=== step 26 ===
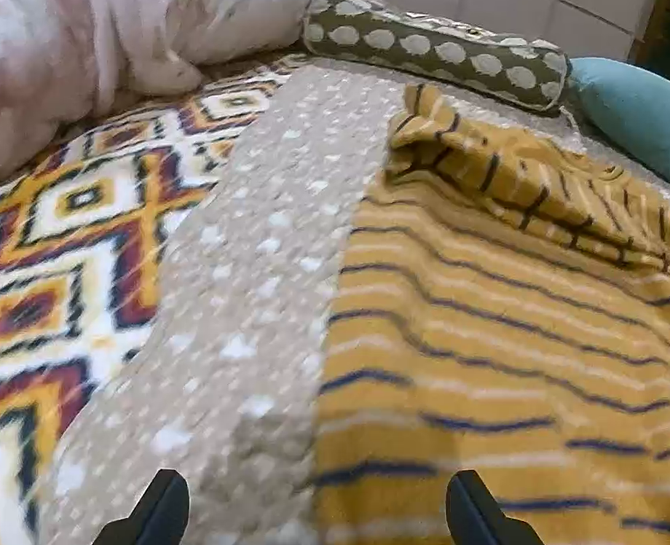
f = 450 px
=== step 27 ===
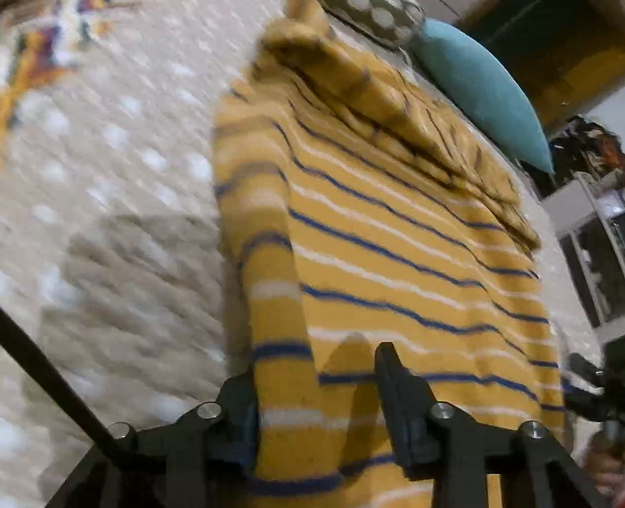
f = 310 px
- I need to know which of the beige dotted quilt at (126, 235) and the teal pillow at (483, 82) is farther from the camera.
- The teal pillow is further.
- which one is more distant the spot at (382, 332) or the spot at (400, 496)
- I'd go with the spot at (382, 332).
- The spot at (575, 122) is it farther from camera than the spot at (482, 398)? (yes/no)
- yes
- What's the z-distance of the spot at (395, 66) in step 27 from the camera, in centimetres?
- Looks like 46.7 cm.
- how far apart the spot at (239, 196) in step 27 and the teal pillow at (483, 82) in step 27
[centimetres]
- 58.6 cm
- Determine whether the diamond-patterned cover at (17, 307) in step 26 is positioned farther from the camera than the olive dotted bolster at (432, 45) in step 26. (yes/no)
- no
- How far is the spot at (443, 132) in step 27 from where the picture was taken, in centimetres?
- The depth is 30.9 cm.
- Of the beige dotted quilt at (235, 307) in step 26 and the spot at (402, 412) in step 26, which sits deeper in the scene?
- The beige dotted quilt at (235, 307) in step 26, by depth.
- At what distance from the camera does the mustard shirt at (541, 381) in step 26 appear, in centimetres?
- Estimated at 20.9 cm.
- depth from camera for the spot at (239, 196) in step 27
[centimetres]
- It's roughly 13.7 cm from the lens.
